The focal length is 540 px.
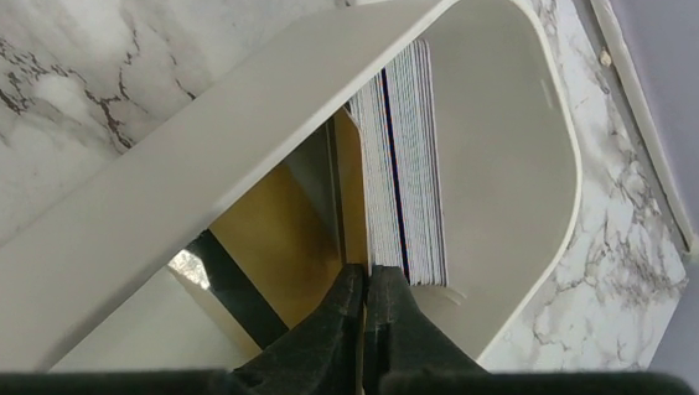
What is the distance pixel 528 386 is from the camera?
0.032 metres

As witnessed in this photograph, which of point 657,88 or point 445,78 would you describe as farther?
point 657,88

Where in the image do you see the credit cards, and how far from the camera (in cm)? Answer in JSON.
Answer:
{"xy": [407, 161], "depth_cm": 18.4}

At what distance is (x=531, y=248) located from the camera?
18.6 cm

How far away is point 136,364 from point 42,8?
0.112 m

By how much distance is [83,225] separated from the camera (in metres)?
0.139

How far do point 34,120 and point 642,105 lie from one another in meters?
0.359

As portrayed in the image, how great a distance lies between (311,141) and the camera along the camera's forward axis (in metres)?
0.207

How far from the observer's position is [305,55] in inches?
6.17

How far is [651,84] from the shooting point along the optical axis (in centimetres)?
35.5

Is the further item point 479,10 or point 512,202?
point 512,202

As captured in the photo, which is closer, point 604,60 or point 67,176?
point 67,176

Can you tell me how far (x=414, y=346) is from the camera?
3.38 inches

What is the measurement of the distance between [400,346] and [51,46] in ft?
0.433

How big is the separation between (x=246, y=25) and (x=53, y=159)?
0.073 m

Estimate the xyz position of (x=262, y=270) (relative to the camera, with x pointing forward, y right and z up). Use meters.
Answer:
(0.203, -0.032, -0.027)

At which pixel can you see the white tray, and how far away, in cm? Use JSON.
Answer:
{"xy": [177, 193], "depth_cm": 12.4}

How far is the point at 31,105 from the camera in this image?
156 millimetres

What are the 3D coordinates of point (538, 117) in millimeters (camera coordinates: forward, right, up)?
(178, 64, 27)
